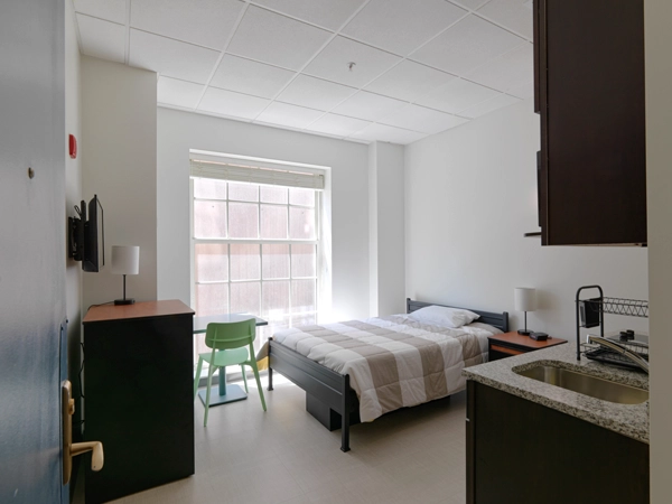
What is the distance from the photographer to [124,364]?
2.10 metres

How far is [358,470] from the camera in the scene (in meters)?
2.38

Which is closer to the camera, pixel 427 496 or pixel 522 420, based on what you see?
pixel 522 420

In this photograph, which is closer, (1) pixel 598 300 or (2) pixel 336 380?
(1) pixel 598 300

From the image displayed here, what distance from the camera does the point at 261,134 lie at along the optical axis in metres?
4.23

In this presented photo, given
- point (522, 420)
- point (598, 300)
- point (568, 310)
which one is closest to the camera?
point (522, 420)

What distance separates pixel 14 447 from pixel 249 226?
4.01m

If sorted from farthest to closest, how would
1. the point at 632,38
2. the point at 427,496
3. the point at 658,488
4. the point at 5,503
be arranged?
the point at 427,496 → the point at 632,38 → the point at 658,488 → the point at 5,503

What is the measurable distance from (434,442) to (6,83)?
119 inches

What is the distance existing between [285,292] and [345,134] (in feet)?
6.91

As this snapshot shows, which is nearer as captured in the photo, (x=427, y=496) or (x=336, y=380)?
(x=427, y=496)

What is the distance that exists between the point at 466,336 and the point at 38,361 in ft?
11.3

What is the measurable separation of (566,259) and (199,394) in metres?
3.66

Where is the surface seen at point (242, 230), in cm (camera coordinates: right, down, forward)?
(-108, -25, 427)

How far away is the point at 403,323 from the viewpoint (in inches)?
163

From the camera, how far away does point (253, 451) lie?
2.62 meters

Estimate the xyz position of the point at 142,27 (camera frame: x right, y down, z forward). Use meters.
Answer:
(-1.25, -1.45, 2.38)

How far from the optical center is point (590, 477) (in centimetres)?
117

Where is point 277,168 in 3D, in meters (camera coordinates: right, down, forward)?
(-0.71, -1.01, 4.48)

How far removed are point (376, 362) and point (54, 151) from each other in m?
2.51

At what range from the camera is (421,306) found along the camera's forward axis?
4699 millimetres

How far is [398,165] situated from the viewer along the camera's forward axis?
5.04 metres

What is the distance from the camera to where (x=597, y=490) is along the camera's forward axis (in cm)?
115
